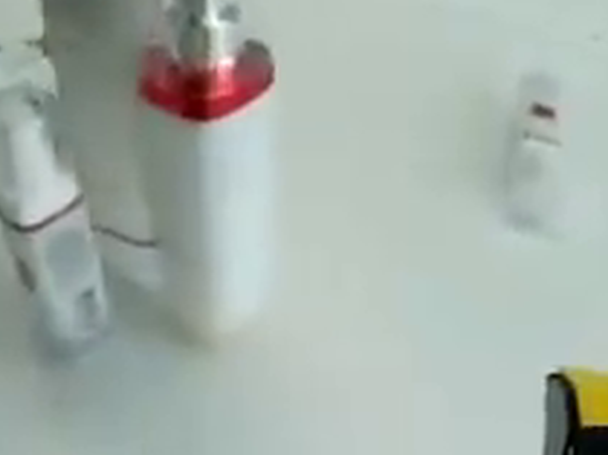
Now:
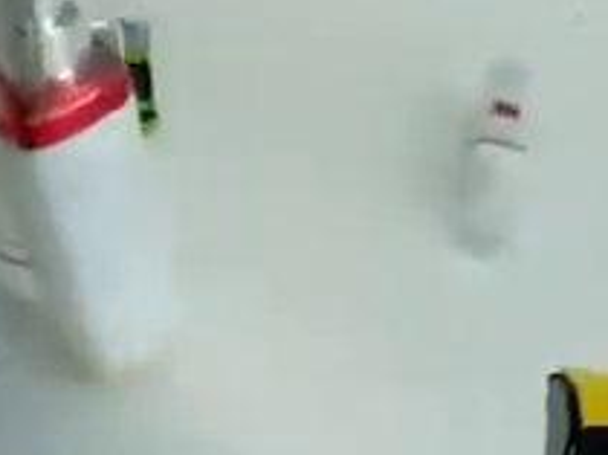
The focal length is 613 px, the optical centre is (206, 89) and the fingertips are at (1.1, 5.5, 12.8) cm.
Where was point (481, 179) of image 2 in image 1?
[528, 169]
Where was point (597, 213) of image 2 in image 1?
out of view
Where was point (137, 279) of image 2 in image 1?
[253, 252]
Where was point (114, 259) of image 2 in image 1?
[240, 232]
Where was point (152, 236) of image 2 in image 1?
[268, 213]
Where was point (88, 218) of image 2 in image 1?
[227, 193]
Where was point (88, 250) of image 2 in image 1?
[222, 223]
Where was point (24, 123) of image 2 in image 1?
[193, 99]
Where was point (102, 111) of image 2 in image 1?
[253, 95]
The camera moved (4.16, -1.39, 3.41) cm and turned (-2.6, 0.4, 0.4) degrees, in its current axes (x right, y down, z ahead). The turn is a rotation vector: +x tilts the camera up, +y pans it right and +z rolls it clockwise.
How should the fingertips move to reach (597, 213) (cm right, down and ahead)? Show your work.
Match in image 1: out of view, so can't triangulate
Estimated depth ≈ 26.7 cm
Right of the camera ≈ 20.3 cm
Down from the camera ≈ 6.4 cm
Offset = (right, down, depth) - fingertips = (20.3, 6.4, 26.7) - (1.1, 5.5, 12.8) = (19.2, 0.9, 13.9) cm
Is that point where the fingertips would close? no
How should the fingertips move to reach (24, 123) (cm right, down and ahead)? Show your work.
Match in image 1: (193, 99)
Lens distortion: small
Corrected for the turn = (193, 99) rotated by (2.6, -0.4, -0.4) degrees = (189, 71)
Parallax in x = 189 - 24 = 165 px
Pixels from centre = 189 - 206 = -17 px
Depth = (focal length × move right - pixels from centre × move ahead) / parallax = (613 × 4.16 - (-17) × 3.41) / 165 = (2550.08 - (-57.97)) / 165 = 2608.05 / 165 = 15.8 cm
Right of the camera = (x - centre x) × depth / focal length = (24 - 206) × 15.8 / 613 = -4.7 cm
Down from the camera = (y - centre y) × depth / focal length = (123 - 89) × 15.8 / 613 = 0.9 cm
Offset = (right, down, depth) - fingertips = (-4.7, 0.9, 15.8) - (1.1, 5.5, 12.8) = (-5.8, -4.6, 3.0) cm
Is that point where the fingertips would close? no
